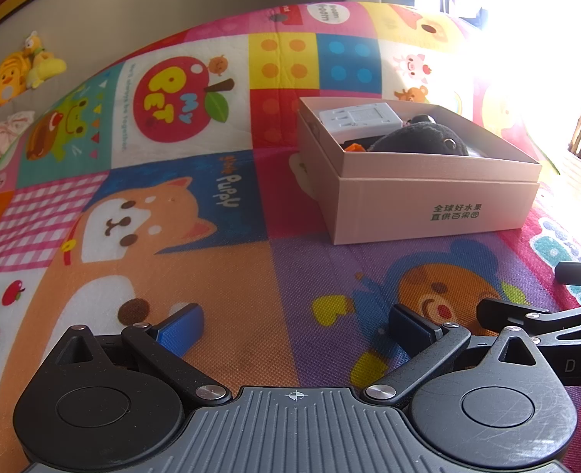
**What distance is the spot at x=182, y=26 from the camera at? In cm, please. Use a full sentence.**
From the viewpoint of this photo, the spot at x=182, y=26 is 90.2 centimeters away.

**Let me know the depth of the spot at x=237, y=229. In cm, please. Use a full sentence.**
From the lens, the spot at x=237, y=229 is about 22.2 centimeters away.

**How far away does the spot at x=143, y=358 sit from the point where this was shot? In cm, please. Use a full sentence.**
The z-distance from the camera to the spot at x=143, y=358 is 7.4 centimeters.

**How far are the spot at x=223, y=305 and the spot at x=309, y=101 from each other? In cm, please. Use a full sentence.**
The vector from the spot at x=223, y=305 to the spot at x=309, y=101 has a length of 25.8 centimeters.

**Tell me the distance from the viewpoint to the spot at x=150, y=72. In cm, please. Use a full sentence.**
In camera coordinates, the spot at x=150, y=72 has a depth of 33.3 centimeters.

